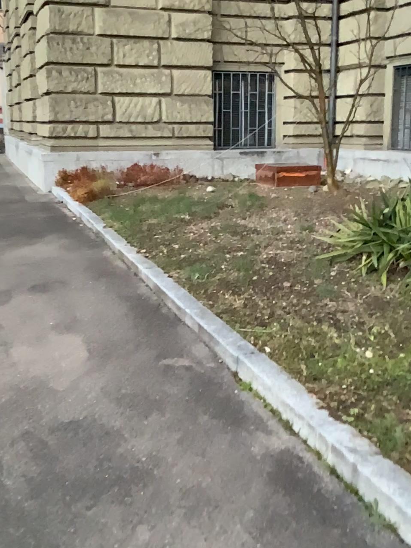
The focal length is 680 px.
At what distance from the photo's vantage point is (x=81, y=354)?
13.7 feet

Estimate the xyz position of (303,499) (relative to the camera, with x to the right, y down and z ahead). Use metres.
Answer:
(0.38, 0.86, 2.66)

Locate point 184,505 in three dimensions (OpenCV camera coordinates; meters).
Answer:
(-0.08, 0.87, 2.62)

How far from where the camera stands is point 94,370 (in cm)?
394

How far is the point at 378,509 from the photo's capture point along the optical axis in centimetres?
247

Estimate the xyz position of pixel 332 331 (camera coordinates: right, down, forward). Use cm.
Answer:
(79, 36, 423)

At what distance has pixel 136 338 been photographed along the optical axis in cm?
445

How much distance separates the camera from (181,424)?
3265 millimetres

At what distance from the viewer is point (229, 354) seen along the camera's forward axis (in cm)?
393

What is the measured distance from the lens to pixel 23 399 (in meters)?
3.56

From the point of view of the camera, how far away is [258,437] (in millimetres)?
3139

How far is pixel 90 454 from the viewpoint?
300cm
